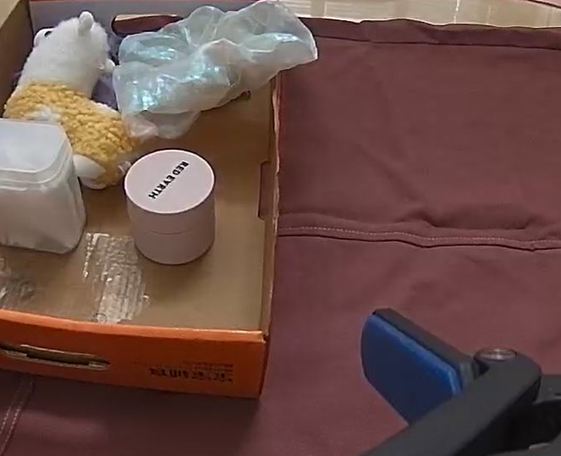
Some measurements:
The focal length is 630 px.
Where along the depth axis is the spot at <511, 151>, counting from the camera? 48.3cm
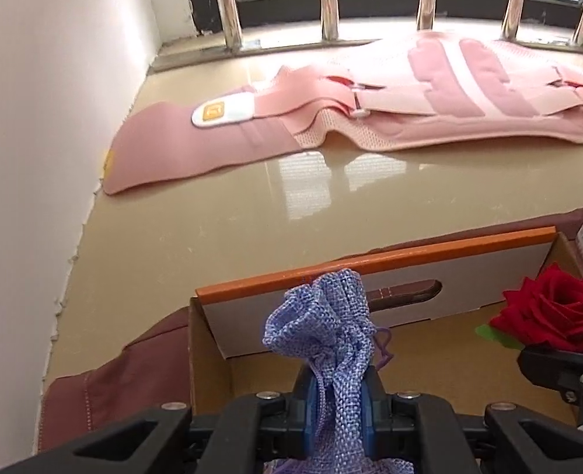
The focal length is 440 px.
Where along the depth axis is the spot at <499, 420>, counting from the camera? 7.9cm
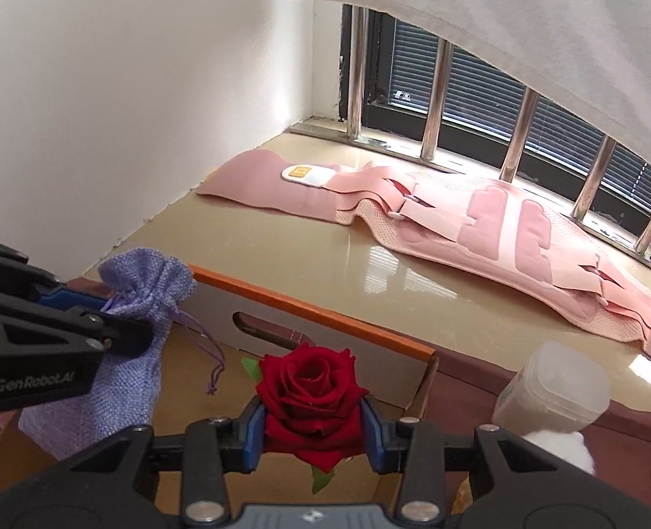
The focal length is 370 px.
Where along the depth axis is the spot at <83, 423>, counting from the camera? 13.7cm
